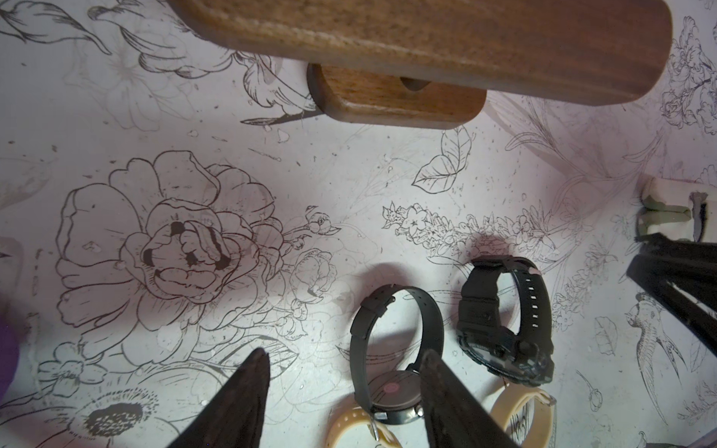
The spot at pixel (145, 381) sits 128 millimeters from the camera.
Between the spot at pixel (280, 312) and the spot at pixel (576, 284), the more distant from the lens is the spot at pixel (576, 284).
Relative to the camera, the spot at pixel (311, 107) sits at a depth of 159 millimeters.
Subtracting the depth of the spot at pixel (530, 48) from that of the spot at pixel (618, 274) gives 172 millimeters.
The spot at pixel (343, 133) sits 167 millimeters from the camera.
